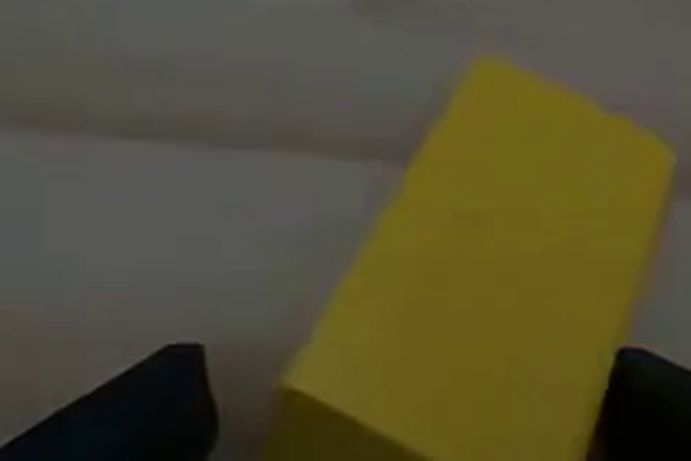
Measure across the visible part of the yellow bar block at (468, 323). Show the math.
Physical size ≈ 2.7 cm
Edges: (358, 258), (597, 401)
Size in the image = sqrt((597 - 358)^2 + (401 - 258)^2) = 279 px
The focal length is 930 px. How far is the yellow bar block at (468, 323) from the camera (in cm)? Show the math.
Depth = focal length * physical size / size in the image = 930 * 2.7 / 279 = 9.0 cm
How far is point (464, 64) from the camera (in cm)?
12.1
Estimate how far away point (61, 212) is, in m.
0.113
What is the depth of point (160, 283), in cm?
11.1
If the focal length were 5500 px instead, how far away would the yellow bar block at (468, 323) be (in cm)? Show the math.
Depth = focal length * physical size / size in the image = 5500 * 2.7 / 279 = 53.2 cm
